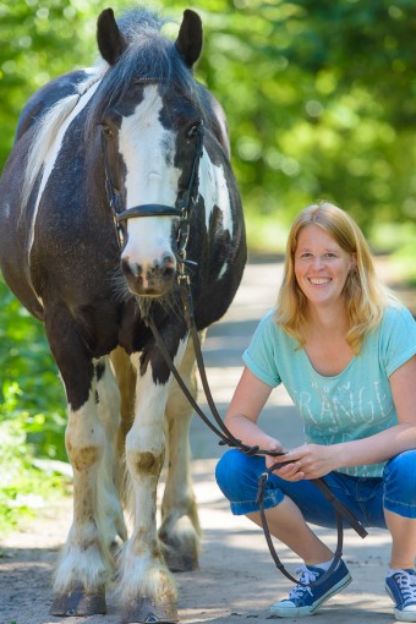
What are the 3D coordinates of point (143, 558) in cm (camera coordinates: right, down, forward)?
(-25, 98, 1031)

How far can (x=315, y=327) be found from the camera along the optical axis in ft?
33.1

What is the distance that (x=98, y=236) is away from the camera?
1040cm

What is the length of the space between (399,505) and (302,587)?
0.78 meters

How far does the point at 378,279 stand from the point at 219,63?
49.4 m

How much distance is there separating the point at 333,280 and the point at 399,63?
23362 millimetres

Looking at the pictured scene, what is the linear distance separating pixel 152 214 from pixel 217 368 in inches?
673

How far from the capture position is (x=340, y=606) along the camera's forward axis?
1033cm

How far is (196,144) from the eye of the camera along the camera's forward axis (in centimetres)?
991

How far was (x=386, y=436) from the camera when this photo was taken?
946 centimetres

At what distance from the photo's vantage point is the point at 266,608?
33.9 feet

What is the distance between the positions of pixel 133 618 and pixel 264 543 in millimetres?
3168

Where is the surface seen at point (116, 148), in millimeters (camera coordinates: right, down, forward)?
(-340, -609, 9693)

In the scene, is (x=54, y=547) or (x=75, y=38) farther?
(x=75, y=38)

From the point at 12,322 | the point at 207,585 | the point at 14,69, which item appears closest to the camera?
the point at 207,585

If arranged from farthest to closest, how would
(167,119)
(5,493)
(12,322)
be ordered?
(12,322) > (5,493) > (167,119)

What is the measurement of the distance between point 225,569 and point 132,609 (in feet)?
6.85

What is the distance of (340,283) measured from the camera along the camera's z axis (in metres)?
9.84

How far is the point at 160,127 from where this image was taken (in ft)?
31.4

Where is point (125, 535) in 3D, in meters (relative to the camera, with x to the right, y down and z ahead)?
(-0.39, 1.06, 12.29)

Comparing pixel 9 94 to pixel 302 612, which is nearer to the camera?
pixel 302 612

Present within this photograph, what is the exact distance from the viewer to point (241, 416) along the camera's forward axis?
10091mm
